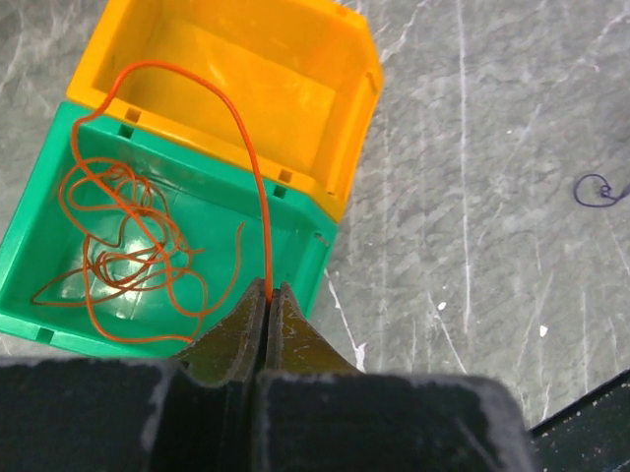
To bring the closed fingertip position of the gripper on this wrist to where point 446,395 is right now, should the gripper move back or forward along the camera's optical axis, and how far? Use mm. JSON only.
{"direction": "back", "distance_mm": 115}

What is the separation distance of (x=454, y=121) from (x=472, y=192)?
0.064 m

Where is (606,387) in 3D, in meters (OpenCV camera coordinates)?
(0.277, 0.145, 0.416)

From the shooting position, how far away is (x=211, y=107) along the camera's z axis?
31.0cm

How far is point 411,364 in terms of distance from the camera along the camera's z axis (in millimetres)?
349

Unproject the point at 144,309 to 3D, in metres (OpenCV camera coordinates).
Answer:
(-0.118, 0.050, 0.285)

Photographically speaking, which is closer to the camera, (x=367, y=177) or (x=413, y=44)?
(x=367, y=177)

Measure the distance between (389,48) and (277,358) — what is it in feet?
1.129

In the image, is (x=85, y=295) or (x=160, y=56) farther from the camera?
(x=160, y=56)

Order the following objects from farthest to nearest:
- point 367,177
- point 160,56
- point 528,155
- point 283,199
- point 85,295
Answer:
point 528,155 → point 367,177 → point 160,56 → point 85,295 → point 283,199

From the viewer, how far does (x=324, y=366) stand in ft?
0.256

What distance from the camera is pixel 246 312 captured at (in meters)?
0.108

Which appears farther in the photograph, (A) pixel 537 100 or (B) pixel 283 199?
(A) pixel 537 100

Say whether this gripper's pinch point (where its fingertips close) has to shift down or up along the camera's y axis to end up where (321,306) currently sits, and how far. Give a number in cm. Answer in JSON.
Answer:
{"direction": "down", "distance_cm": 3.6}

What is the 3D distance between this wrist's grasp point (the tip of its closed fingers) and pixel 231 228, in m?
0.169

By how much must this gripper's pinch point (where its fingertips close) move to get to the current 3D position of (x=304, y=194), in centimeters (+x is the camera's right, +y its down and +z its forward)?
(0.8, -4.3, 10.0)

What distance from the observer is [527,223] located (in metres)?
0.394

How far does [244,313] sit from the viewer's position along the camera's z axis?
4.22 inches

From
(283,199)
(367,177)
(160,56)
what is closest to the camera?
(283,199)

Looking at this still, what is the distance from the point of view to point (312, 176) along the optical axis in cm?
32.0

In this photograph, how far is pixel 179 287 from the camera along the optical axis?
0.295 m

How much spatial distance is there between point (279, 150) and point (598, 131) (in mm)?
323

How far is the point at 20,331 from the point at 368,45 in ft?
0.867

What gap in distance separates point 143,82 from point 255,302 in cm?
24.4

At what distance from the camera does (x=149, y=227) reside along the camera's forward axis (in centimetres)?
28.9

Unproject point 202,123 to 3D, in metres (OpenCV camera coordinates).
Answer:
(-0.083, -0.082, 0.307)
